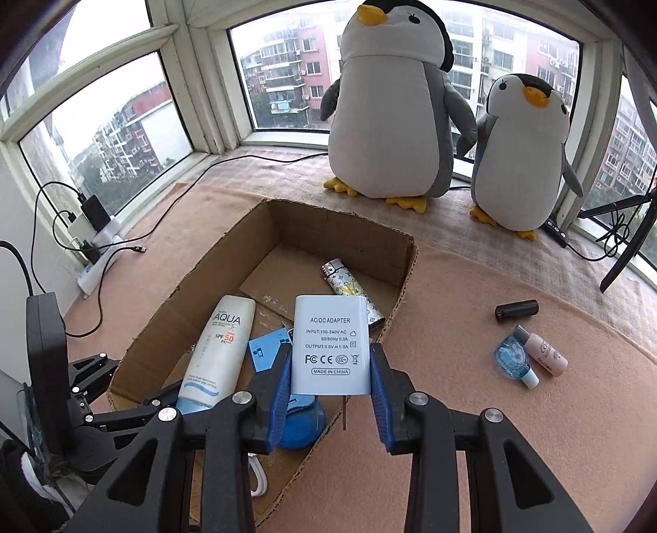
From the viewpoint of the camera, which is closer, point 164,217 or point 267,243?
point 267,243

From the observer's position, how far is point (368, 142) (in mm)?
268

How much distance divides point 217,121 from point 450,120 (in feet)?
1.61

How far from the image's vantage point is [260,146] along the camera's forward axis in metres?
0.49

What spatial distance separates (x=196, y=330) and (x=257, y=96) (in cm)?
51.5

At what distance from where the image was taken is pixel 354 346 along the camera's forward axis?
0.10m

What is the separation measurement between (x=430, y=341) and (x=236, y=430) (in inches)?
7.44

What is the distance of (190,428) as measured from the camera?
0.06m

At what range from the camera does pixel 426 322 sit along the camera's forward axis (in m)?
0.22

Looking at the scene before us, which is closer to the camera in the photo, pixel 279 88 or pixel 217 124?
pixel 279 88

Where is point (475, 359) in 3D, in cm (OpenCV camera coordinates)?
(13.0, 6.6, 19.2)

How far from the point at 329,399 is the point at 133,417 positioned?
0.507 ft

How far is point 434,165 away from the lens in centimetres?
26.6

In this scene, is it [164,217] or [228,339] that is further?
[164,217]

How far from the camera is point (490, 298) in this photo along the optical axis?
0.735 ft

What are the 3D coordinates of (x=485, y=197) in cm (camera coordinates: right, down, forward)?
(19.9, -11.2, 26.5)

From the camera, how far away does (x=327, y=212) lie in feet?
0.74

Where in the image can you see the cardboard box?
(405,263)
